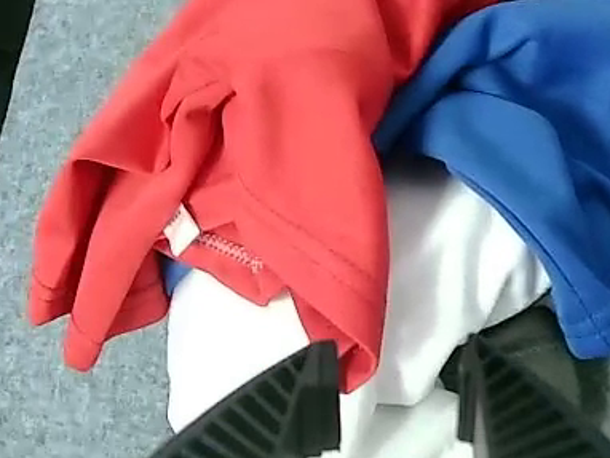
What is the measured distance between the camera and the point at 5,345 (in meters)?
0.42

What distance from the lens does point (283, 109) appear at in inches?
8.67

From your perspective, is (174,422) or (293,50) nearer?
(293,50)

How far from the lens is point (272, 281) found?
23.9cm

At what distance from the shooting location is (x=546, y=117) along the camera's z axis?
9.96 inches

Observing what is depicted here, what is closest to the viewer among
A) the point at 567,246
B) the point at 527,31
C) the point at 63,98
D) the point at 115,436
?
the point at 567,246

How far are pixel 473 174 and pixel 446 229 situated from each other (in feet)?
0.06

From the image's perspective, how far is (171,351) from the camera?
304 millimetres

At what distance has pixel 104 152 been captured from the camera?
28.4cm

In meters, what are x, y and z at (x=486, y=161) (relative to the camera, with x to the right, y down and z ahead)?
(0.057, -0.021, 0.224)

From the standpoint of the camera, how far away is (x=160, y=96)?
11.14 inches

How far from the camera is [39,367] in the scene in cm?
40.3

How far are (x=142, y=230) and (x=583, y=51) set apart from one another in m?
0.17

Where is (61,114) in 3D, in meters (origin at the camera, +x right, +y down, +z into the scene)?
(-0.138, -0.065, 0.430)

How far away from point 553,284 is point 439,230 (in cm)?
4.0

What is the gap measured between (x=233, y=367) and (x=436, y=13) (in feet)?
0.47

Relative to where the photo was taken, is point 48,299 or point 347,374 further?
point 48,299

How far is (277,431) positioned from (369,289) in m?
0.10

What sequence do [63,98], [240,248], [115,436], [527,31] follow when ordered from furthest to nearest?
[63,98] > [115,436] > [240,248] > [527,31]

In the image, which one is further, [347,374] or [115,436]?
[115,436]

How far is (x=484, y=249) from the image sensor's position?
22.7cm

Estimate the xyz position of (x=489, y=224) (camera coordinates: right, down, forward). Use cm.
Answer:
(5.9, -0.2, 22.5)
